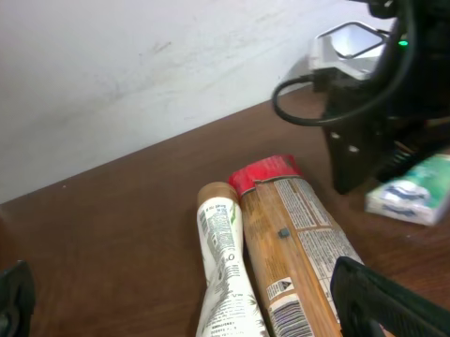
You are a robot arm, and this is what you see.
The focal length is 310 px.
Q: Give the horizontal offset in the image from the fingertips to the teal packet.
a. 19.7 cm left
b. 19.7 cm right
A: b. 19.7 cm right
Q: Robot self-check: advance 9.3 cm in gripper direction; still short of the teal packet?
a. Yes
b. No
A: a. Yes
